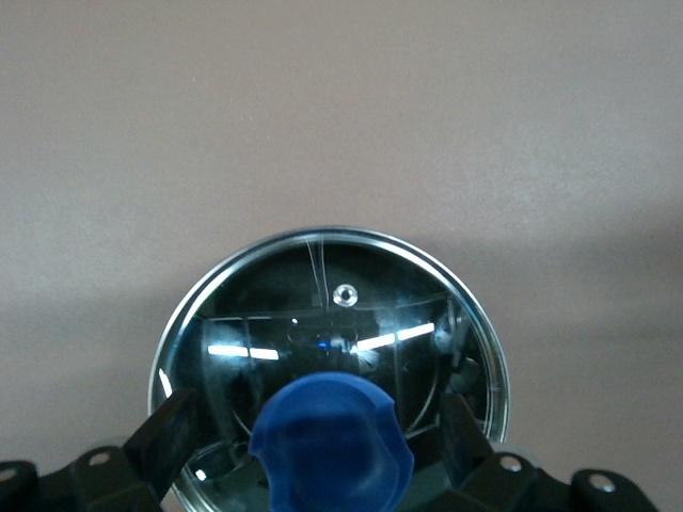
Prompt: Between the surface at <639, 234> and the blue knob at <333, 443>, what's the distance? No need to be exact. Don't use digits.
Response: twenty-six centimetres

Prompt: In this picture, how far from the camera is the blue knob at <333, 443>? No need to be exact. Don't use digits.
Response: fifteen centimetres

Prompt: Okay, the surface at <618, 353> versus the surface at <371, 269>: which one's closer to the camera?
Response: the surface at <371, 269>

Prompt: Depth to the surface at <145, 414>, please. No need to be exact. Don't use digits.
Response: twenty-eight centimetres

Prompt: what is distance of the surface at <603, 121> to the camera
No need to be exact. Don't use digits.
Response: twenty-eight centimetres

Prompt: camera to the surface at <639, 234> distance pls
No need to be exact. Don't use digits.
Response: twenty-nine centimetres

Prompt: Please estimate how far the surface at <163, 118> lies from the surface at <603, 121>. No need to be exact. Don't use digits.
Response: thirty centimetres

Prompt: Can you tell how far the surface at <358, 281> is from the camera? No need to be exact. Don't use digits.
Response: twenty centimetres

